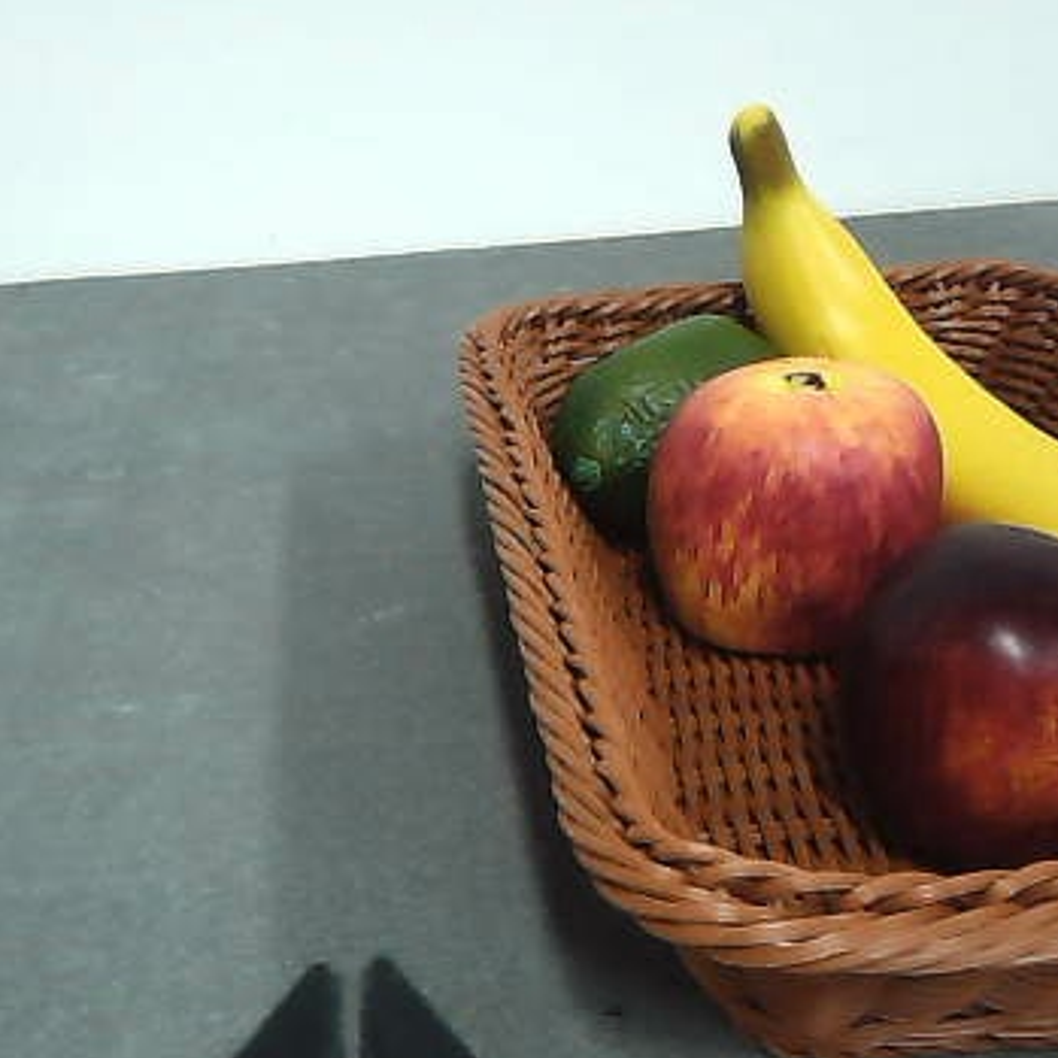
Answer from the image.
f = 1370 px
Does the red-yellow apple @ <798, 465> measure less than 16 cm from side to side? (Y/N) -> Y
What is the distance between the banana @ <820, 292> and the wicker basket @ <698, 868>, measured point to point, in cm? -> About 23.9 cm
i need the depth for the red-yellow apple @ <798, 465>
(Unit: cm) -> About 31.6 cm
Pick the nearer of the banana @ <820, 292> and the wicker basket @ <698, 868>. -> The wicker basket
